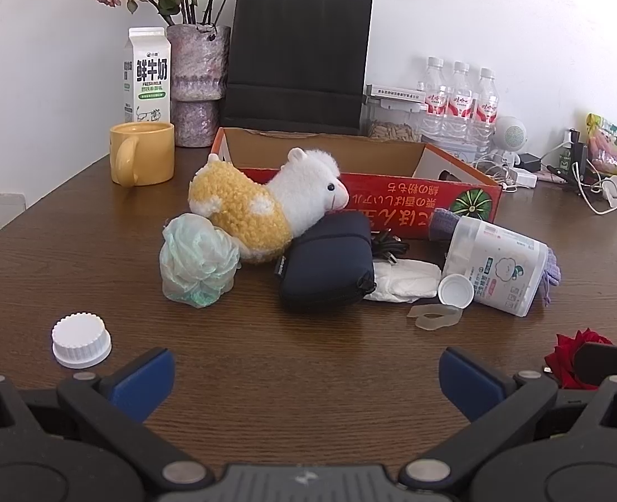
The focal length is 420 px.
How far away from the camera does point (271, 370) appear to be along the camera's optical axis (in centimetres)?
25.1

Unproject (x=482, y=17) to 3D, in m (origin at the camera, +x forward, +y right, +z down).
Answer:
(0.767, 0.391, -0.523)

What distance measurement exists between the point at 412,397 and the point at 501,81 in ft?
2.806

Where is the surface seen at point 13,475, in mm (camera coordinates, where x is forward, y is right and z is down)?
(47, -48, 36)

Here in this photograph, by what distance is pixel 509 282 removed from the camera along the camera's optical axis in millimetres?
315

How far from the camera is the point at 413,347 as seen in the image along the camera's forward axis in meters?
0.285

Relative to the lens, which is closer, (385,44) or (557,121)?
(385,44)

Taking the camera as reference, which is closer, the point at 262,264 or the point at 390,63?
the point at 262,264

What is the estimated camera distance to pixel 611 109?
851 millimetres

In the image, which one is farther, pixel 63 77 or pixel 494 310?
pixel 63 77

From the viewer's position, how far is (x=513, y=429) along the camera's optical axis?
6.9 centimetres

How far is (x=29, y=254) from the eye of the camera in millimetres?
345

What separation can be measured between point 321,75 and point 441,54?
0.300 m

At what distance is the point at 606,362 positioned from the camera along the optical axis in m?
0.206

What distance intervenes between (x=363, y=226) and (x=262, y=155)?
11.81 inches

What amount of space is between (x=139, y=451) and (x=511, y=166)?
3.198 feet

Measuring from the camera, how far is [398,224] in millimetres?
446

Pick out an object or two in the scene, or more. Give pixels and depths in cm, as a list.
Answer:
- white cap [82, 340]: 22.7 cm
- alpaca [266, 205]: 34.0 cm
- brown table [32, 266]: 32.4 cm
- open red box [399, 205]: 43.4 cm
